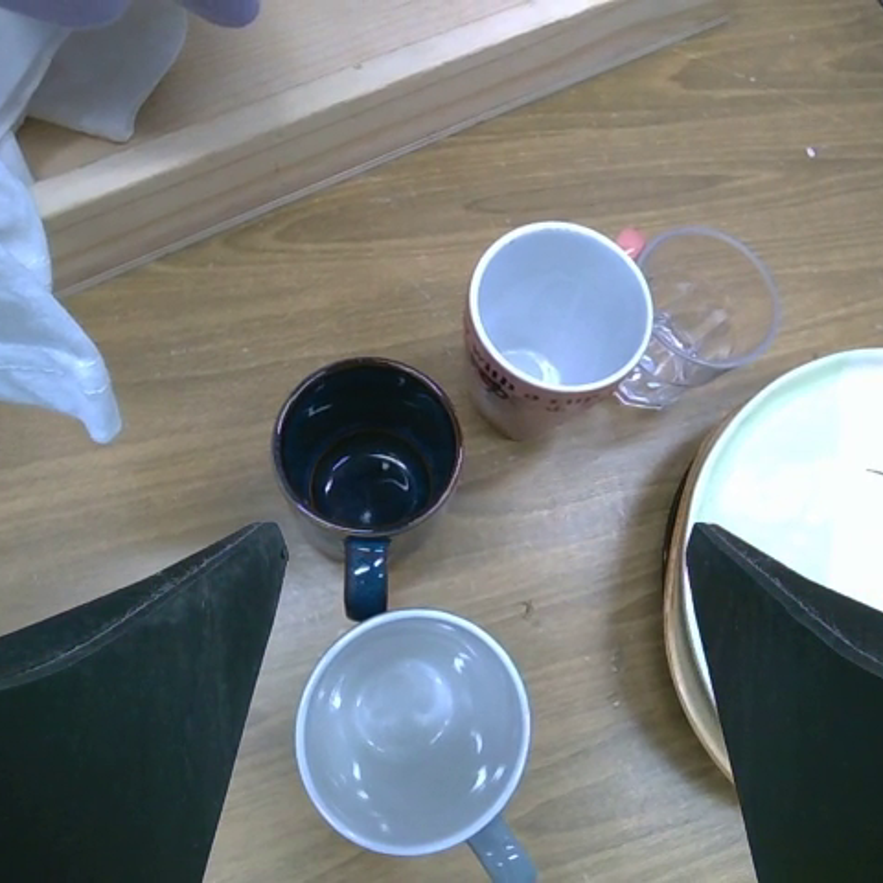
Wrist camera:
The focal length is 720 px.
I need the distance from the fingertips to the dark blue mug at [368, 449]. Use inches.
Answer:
6.6
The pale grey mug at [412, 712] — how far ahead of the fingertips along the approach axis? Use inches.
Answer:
0.8
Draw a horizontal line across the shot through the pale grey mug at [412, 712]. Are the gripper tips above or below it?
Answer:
above
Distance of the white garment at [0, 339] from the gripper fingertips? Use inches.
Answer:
4.0
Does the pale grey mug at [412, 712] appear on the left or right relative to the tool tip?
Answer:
left
